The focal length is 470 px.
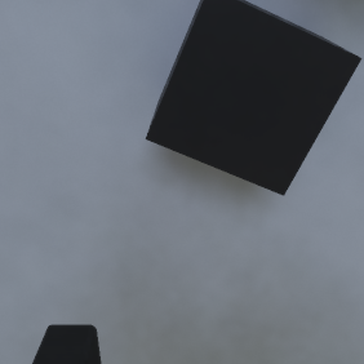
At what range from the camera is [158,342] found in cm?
26.6

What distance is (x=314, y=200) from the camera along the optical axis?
0.738ft

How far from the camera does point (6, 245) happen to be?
0.24 m

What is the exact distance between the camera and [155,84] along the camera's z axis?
0.20m

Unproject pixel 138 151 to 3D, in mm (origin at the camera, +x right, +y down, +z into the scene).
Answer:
(-20, -14, 218)

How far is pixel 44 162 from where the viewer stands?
0.729ft

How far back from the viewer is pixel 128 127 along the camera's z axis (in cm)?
21.3

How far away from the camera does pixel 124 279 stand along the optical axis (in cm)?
24.9

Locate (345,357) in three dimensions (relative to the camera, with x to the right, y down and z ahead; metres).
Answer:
(0.093, 0.099, 0.265)

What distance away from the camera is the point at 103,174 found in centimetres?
22.4

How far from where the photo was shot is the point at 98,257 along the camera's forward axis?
243 mm
